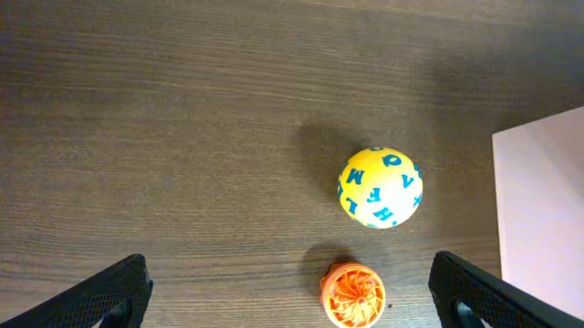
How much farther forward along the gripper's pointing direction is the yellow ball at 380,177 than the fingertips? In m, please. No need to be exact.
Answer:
0.12m
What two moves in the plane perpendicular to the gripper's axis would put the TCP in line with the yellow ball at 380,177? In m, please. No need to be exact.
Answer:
0.06m to the right / 0.03m down
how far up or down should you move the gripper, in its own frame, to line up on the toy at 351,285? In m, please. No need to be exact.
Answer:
0.12m down
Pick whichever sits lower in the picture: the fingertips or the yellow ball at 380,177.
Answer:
The fingertips
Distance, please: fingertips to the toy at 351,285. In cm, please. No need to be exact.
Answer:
16cm
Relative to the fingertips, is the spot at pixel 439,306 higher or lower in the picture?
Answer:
Lower
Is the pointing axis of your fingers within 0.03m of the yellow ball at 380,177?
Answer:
Nope
